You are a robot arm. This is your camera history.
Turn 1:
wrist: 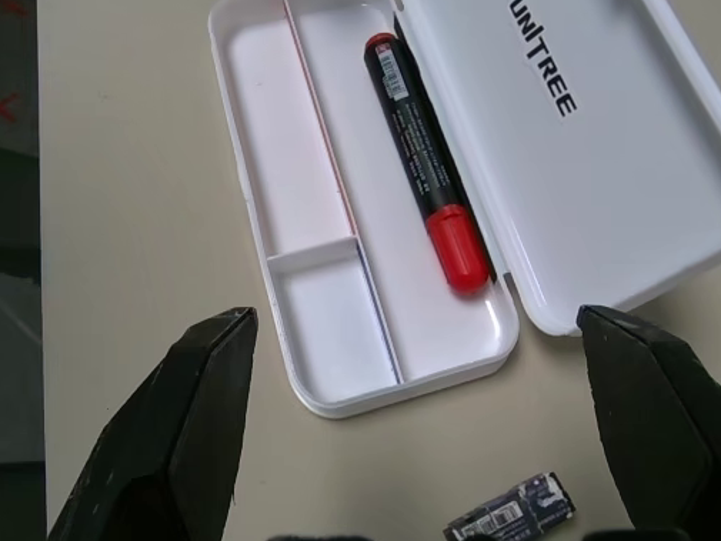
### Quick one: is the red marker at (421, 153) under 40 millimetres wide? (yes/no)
Yes.

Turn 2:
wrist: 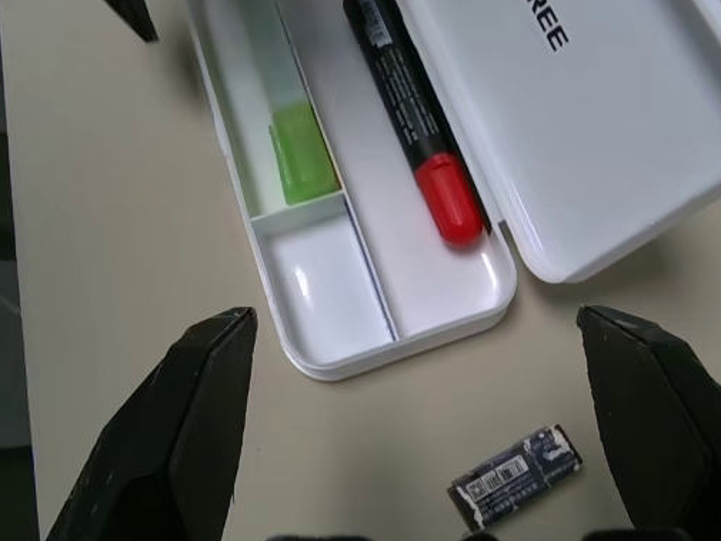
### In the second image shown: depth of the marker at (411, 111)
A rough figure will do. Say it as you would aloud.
Two hundred sixteen millimetres.

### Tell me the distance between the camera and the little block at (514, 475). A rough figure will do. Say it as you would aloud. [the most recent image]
One hundred seventy-nine millimetres.

